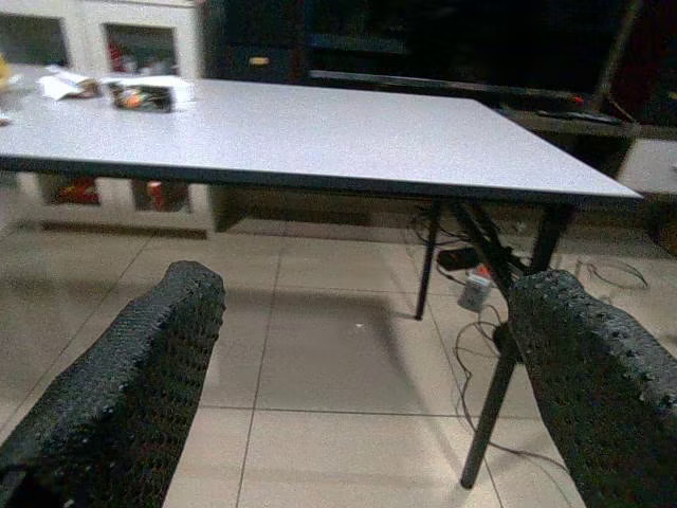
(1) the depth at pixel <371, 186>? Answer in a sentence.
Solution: The distance between the lens and pixel <371, 186> is 20.3 in.
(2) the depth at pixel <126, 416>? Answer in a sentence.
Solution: The distance between the lens and pixel <126, 416> is 2.4 in.
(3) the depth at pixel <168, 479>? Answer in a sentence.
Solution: The distance between the lens and pixel <168, 479> is 3.0 in.
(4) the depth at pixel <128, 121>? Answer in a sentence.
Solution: The distance between the lens and pixel <128, 121> is 25.9 in.
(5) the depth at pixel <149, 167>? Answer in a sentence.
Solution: The distance between the lens and pixel <149, 167> is 19.6 in.
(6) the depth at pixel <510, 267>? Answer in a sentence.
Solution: The distance between the lens and pixel <510, 267> is 31.4 in.
